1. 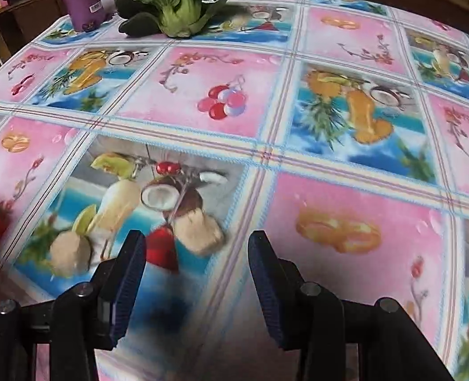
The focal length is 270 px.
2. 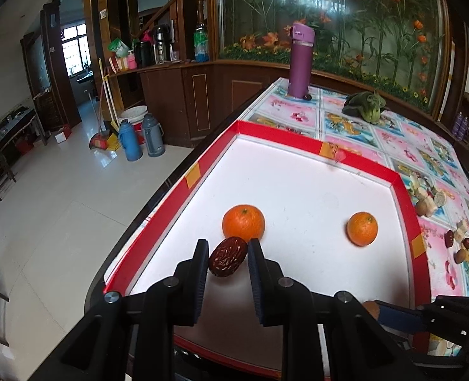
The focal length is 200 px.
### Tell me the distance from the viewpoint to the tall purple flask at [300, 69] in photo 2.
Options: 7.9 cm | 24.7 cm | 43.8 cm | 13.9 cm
43.8 cm

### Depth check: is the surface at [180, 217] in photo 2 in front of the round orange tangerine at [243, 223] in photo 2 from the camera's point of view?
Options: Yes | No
No

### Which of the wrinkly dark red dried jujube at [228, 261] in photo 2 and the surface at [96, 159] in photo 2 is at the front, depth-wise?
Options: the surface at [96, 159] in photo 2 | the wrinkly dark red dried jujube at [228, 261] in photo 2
the wrinkly dark red dried jujube at [228, 261] in photo 2

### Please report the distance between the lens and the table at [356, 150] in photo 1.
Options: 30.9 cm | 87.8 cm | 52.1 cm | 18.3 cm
18.3 cm

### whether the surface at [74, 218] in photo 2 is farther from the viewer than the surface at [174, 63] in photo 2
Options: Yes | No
No

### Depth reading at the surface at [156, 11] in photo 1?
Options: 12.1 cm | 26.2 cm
26.2 cm

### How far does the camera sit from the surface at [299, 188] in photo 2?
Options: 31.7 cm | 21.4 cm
21.4 cm

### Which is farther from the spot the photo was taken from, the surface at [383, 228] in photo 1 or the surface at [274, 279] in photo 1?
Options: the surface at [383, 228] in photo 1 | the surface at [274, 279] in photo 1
the surface at [383, 228] in photo 1

